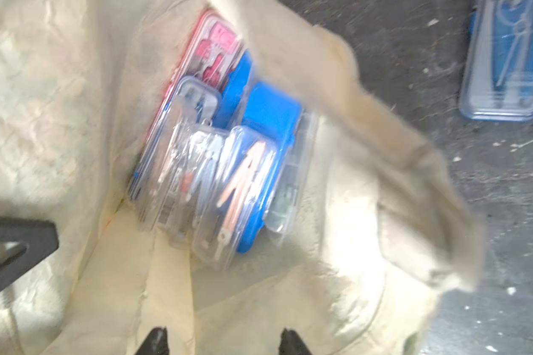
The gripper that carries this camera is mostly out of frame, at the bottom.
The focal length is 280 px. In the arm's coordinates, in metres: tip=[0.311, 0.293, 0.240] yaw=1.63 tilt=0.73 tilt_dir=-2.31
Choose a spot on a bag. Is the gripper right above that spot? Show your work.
Bag: at (5, 87)
Where the gripper would land: (348, 241)
Error right in the image ≈ -0.100 m
Error up in the image ≈ 0.089 m
Image right, in the arm's axes = (cos(yaw), sin(yaw)) = (cos(1.63), sin(1.63)) = (-0.059, 0.998)
Image up, in the arm's axes = (-sin(yaw), cos(yaw)) = (-0.998, -0.059)
Move = error right × image right + error up × image up = -0.100 × (-0.059, 0.998) + 0.089 × (-0.998, -0.059) = (-0.083, -0.105) m
Goal = tip + move = (0.311, 0.293) + (-0.083, -0.105) = (0.228, 0.188) m
Length of the move = √((-0.083)² + (-0.105)²) = 0.134 m
Lined up (within 0.02 m)? 0.134 ≥ 0.02, so no
